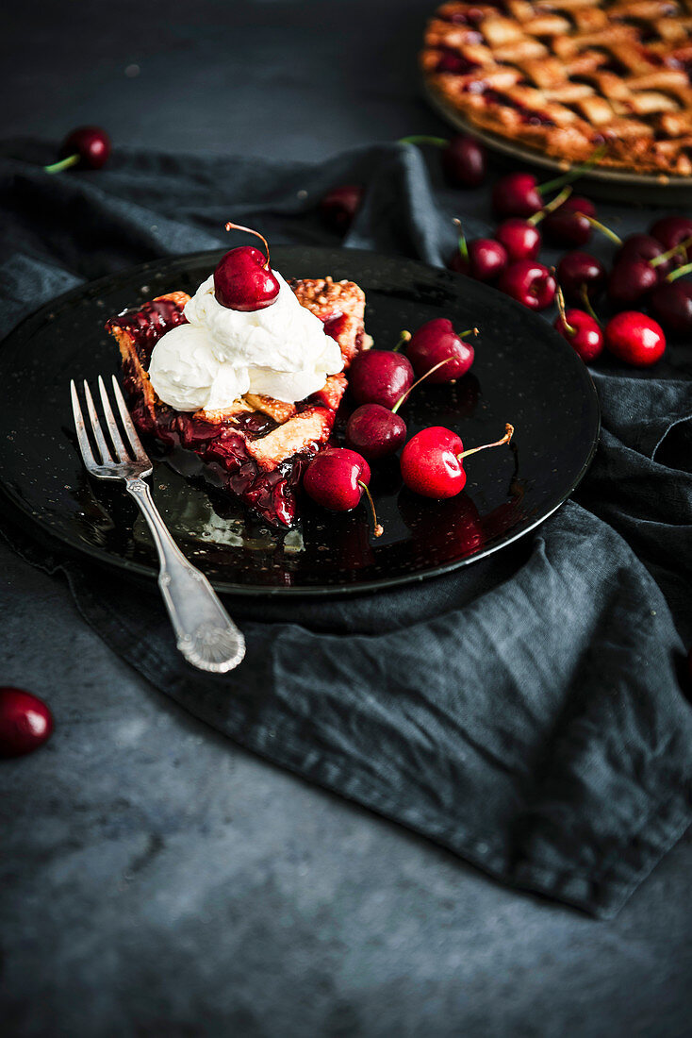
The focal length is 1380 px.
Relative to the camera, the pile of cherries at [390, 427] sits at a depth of 529 mm.
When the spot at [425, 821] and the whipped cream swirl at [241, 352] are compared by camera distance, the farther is the whipped cream swirl at [241, 352].
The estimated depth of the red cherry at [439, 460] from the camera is 506 mm.
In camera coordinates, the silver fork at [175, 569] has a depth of 470 mm.
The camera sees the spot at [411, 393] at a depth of 569 mm.
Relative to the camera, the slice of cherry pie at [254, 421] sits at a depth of 537 mm.
